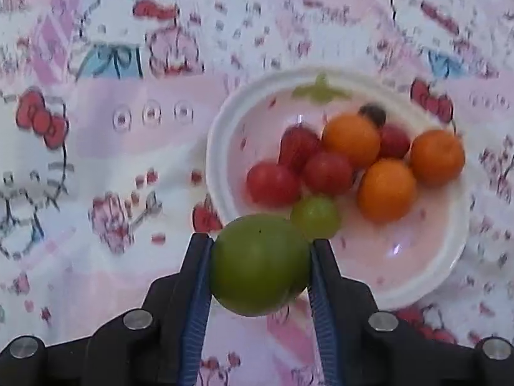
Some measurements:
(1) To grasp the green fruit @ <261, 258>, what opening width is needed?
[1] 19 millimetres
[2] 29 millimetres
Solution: [2]
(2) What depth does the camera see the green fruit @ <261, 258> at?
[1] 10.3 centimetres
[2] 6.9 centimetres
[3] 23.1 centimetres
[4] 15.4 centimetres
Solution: [1]
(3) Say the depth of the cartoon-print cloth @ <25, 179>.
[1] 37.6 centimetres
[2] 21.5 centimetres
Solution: [2]
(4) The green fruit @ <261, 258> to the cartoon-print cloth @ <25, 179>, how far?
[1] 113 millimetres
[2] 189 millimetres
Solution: [2]
